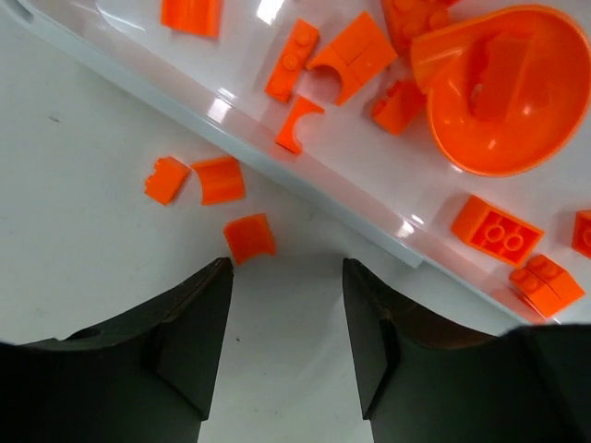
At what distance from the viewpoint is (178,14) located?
4.36 inches

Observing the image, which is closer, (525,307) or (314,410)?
(525,307)

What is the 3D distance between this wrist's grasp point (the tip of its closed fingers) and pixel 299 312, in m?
0.024

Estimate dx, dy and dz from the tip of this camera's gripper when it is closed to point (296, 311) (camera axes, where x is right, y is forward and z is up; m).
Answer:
(0.005, 0.009, -0.021)

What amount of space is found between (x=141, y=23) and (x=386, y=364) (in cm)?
12.4

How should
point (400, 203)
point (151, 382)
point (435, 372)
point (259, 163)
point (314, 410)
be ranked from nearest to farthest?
point (435, 372), point (151, 382), point (259, 163), point (400, 203), point (314, 410)

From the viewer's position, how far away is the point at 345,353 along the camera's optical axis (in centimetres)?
16.5

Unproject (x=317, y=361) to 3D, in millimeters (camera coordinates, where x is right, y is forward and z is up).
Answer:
(9, 167, -62)

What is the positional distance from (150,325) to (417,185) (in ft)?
0.329

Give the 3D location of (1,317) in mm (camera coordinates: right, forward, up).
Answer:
(-137, 165, -42)

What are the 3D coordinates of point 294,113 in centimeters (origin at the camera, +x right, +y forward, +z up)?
(-0.1, 11.2, 3.5)

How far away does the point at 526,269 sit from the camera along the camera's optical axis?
5.50 inches

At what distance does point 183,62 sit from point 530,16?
0.105m

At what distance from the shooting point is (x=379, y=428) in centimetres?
8.3

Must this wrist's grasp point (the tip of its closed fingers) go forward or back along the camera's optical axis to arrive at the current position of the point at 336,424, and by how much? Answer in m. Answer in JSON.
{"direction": "forward", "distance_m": 0.031}

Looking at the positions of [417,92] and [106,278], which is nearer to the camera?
[417,92]

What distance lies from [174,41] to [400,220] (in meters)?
0.100

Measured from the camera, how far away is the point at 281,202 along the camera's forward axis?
142 millimetres

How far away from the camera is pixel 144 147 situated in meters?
0.136

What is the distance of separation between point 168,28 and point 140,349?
0.101 meters

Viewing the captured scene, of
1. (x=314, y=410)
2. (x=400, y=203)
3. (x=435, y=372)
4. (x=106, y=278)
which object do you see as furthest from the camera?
(x=314, y=410)

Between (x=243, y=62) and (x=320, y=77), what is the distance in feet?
0.086

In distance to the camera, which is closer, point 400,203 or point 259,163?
point 259,163

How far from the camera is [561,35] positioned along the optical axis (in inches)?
3.90

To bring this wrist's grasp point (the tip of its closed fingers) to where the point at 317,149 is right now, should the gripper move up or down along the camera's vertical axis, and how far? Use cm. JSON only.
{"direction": "up", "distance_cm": 4.4}

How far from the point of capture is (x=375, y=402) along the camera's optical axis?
0.087 meters

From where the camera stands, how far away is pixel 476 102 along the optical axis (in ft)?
0.361
